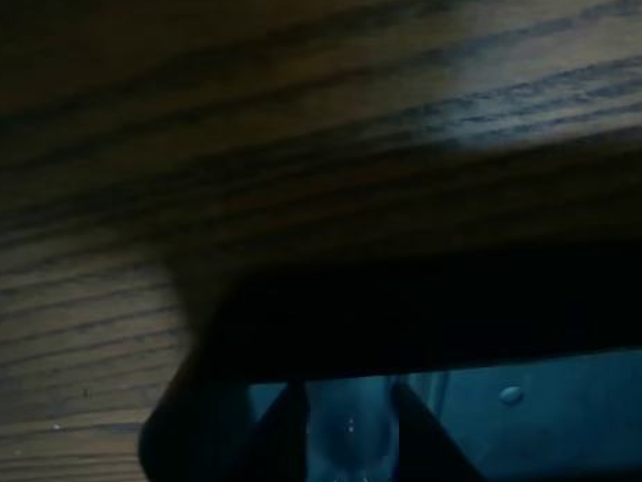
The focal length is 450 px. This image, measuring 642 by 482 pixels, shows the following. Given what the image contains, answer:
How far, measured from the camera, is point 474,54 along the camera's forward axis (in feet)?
0.29

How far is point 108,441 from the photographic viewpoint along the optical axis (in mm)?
149

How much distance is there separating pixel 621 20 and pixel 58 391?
17.3cm

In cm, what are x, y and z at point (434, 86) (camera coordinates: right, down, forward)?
(2.4, -3.2, 9.2)

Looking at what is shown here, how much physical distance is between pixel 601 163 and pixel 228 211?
8.9 cm

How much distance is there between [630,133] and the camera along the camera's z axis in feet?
0.32

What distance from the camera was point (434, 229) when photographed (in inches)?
4.32

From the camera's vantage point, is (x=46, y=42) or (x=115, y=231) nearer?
(x=46, y=42)

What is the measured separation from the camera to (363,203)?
4.16 inches

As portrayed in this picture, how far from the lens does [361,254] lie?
0.11 meters

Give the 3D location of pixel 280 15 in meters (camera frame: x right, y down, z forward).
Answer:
(-0.007, -0.043, 0.085)

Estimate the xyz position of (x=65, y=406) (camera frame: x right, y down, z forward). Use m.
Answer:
(-0.078, 0.051, 0.140)

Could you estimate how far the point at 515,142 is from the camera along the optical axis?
0.324 feet

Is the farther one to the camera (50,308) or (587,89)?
(50,308)

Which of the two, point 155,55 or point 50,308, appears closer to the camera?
point 155,55

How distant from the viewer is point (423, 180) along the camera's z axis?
0.10m

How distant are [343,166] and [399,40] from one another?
0.03 metres

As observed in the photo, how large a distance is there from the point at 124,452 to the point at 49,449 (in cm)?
2.4

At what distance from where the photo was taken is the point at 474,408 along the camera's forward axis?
0.14 m

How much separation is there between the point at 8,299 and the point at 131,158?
0.06 metres

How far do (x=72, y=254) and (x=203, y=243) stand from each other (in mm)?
32
